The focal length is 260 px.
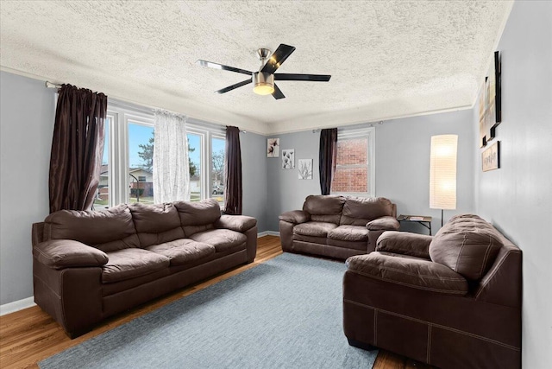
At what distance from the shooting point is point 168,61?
2.83 metres

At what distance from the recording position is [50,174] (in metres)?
2.80

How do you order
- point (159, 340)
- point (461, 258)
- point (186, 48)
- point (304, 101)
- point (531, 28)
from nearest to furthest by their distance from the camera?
point (531, 28) < point (461, 258) < point (159, 340) < point (186, 48) < point (304, 101)

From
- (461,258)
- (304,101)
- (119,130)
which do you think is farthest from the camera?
(304,101)

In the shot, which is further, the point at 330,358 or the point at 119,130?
the point at 119,130

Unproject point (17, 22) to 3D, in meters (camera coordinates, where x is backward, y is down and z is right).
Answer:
(-2.12, -1.33, -2.12)

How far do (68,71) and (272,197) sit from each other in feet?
13.7

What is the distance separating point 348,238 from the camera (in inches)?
153

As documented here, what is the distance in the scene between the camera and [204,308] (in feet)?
8.34

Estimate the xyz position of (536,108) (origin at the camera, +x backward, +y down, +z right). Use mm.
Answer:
(-1223, -359, 1230)

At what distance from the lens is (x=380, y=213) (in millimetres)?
4309

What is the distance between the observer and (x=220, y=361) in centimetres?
180

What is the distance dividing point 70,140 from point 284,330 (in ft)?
9.97

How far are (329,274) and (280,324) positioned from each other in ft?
4.52

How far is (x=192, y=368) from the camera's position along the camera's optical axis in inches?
68.4

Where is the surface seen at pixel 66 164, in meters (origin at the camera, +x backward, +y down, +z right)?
(-2.88, -0.22, -2.33)

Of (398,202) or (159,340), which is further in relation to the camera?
(398,202)

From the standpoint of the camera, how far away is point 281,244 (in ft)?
15.1

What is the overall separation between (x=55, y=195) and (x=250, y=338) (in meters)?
2.56

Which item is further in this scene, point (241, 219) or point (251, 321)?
point (241, 219)

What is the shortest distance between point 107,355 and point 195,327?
2.07 feet

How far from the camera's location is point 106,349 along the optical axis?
1939mm

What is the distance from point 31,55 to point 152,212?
204cm
